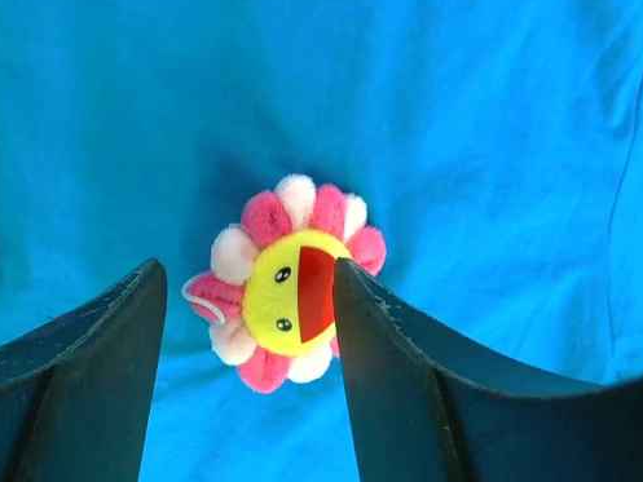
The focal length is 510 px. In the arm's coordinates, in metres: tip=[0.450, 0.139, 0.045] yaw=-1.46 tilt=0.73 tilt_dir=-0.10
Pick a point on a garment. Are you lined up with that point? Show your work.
Garment: at (89, 66)
Where the gripper would land if it went straight down: (247, 264)
Gap right in the image: about -0.044 m
Gap up in the image: about 0.058 m
Image right, in the arm's axes = (cos(yaw), sin(yaw)) = (cos(-1.46), sin(-1.46)) = (0.111, -0.994)
Image up, in the arm's axes = (-sin(yaw), cos(yaw)) = (0.994, 0.111)
Move = gap right * image right + gap up * image up = -0.044 * (0.111, -0.994) + 0.058 * (0.994, 0.111) = (0.053, 0.050) m
Goal = tip + move = (0.450, 0.139) + (0.053, 0.050) = (0.503, 0.189) m
Distance to move = sqrt(0.053^2 + 0.050^2) = 0.073 m
Lined up (within 0.02 m)? 0.073 >= 0.02, so no
